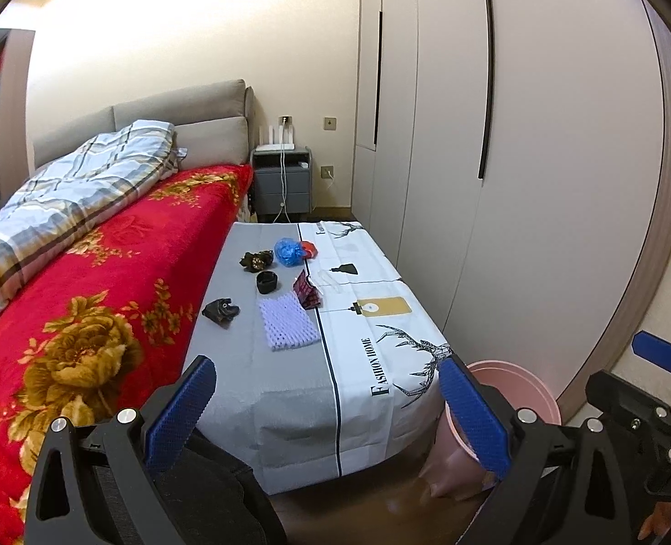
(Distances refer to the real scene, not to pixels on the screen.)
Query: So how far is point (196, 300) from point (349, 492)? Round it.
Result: Close to 22 in.
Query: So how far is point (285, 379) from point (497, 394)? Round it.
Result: Close to 15 in.
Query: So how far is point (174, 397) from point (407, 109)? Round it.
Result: Close to 46 in.
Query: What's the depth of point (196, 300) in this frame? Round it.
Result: Its depth is about 21 in.
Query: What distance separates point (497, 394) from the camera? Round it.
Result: That's 3 in.
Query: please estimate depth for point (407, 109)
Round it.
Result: Its depth is about 37 in.
